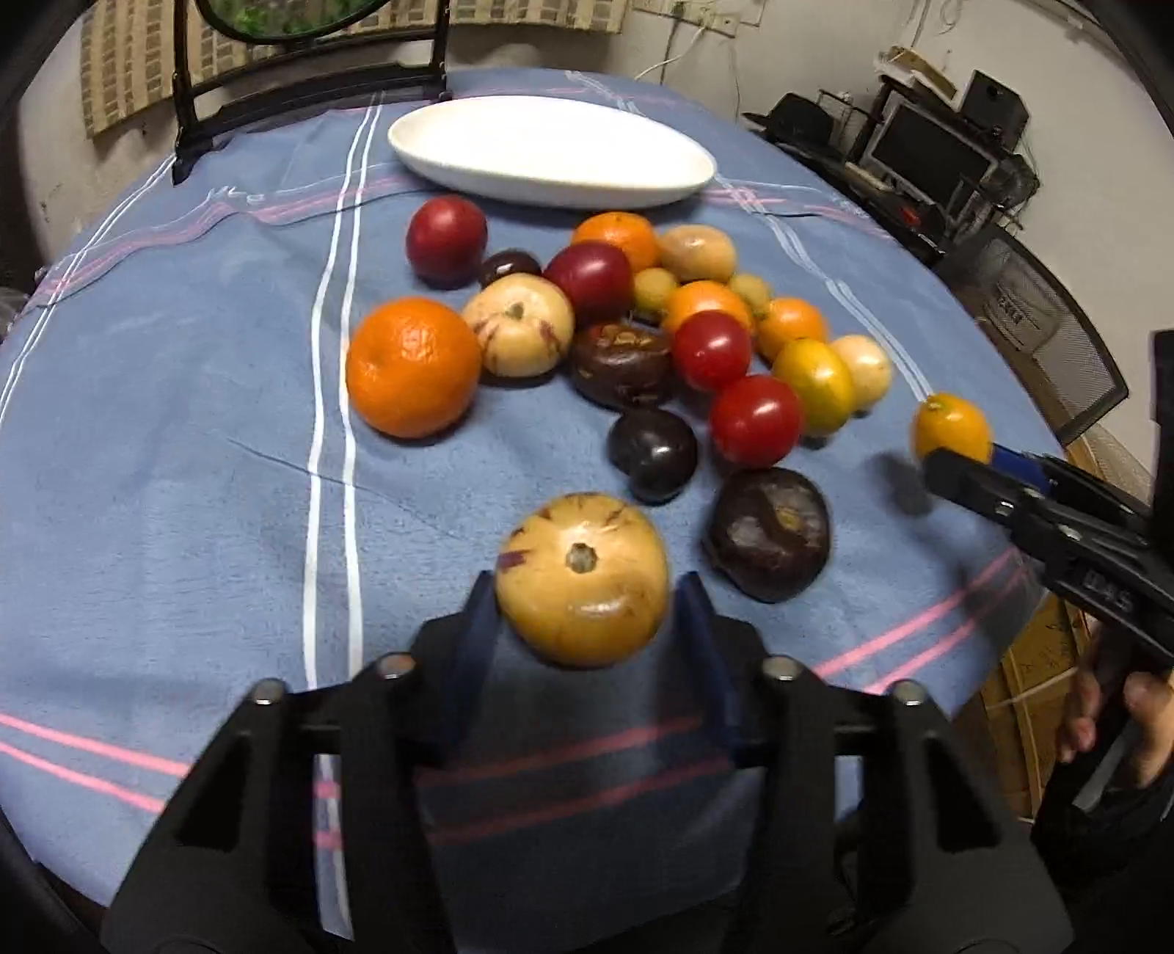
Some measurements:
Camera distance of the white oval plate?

31.2 cm.

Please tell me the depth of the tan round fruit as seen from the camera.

10.4 cm.

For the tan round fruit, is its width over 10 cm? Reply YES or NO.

NO.

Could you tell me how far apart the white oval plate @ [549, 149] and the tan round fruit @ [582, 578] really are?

36.2 cm.

